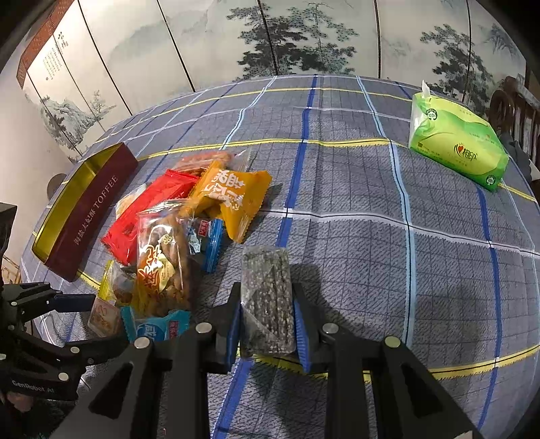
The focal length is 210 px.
<question>distance camera the point at (244,65)
I need it in inches.</question>
<answer>29.4</answer>
<question>distance camera the point at (279,220)
I need it in inches.</question>
<answer>6.6</answer>
<question>distance camera the point at (300,206)
I need it in inches.</question>
<answer>6.7</answer>
<question>distance camera the point at (265,380)
I need it in inches.</question>
<answer>4.1</answer>
